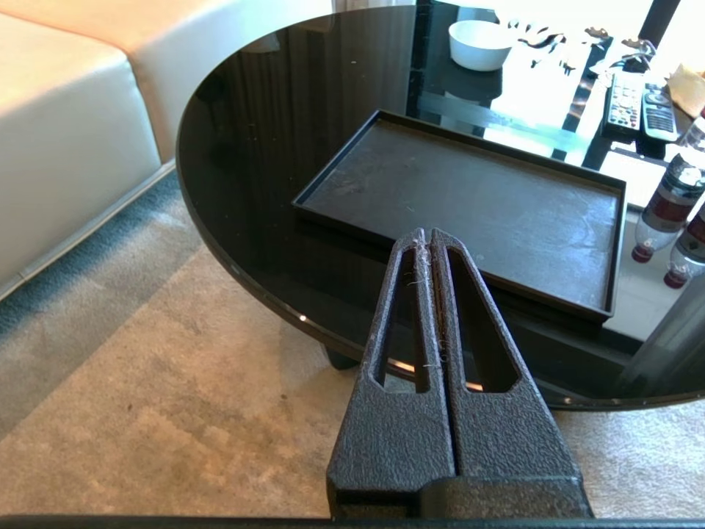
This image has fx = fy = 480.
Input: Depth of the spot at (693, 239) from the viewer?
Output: about 54.8 centimetres
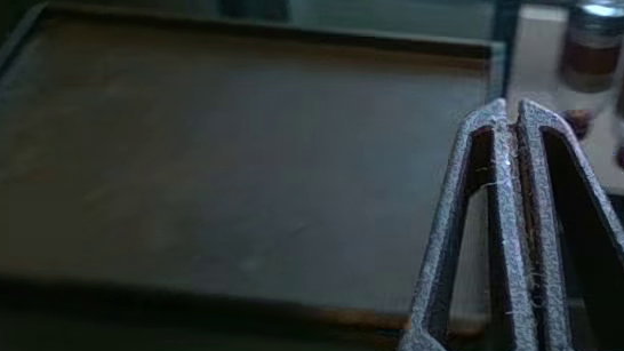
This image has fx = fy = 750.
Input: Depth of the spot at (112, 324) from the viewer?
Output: about 43.7 centimetres
